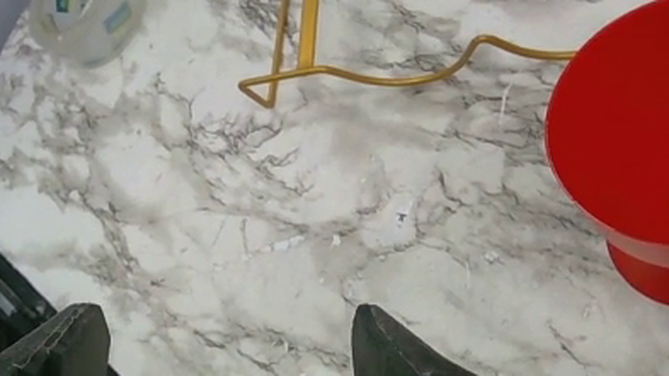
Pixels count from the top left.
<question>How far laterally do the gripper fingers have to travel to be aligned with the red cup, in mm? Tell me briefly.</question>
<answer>From here, 166 millimetres to the right.</answer>
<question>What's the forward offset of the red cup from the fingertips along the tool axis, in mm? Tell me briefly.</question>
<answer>Looks like 115 millimetres.</answer>
